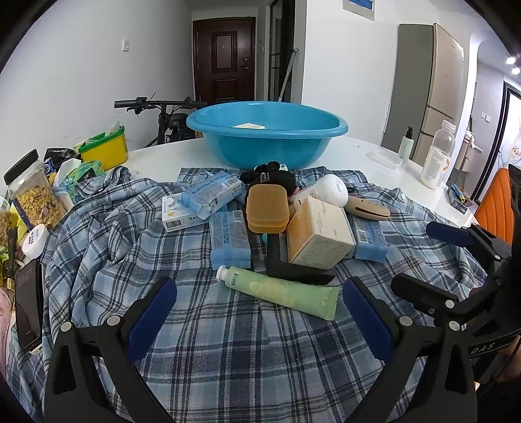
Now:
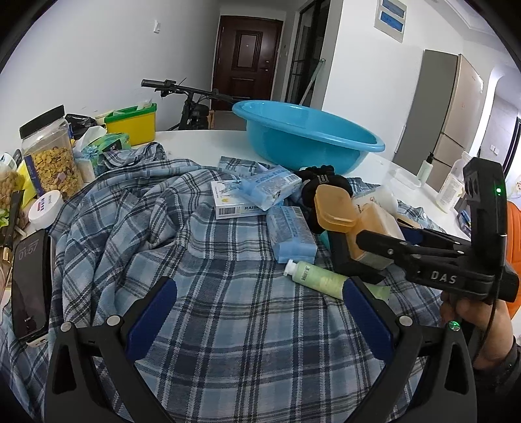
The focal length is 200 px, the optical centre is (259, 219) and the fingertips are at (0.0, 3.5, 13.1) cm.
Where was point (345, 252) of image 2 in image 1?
[277, 255]
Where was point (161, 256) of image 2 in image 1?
[114, 271]
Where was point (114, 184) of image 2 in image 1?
[83, 212]
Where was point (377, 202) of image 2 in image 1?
[316, 195]
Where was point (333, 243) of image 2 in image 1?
[269, 245]
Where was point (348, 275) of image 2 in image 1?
[283, 278]
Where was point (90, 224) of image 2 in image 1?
[67, 250]
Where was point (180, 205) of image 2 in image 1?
[133, 224]
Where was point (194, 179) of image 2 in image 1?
[148, 197]
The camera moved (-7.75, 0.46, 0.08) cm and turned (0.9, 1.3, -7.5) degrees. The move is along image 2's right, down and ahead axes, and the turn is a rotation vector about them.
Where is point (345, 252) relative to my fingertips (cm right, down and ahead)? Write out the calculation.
Match in image 1: (277, 255)
Lens distortion: too large to triangulate
Depth: about 18.3 cm
Right of the camera: about 8.5 cm
Down from the camera: about 3.3 cm
Offset = (right, down, depth) - fingertips = (8.5, 3.3, 18.3) - (0.0, 3.5, 13.1) = (8.5, -0.2, 5.2) cm
Would the fingertips close on that exact spot? no
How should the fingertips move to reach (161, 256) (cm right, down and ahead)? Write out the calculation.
Match in image 1: (114, 271)
Lens distortion: too large to triangulate
Depth: about 16.3 cm
Right of the camera: about -8.8 cm
Down from the camera: about 3.3 cm
Offset = (right, down, depth) - fingertips = (-8.8, 3.3, 16.3) - (0.0, 3.5, 13.1) = (-8.8, -0.2, 3.2) cm
Would the fingertips close on that exact spot? no
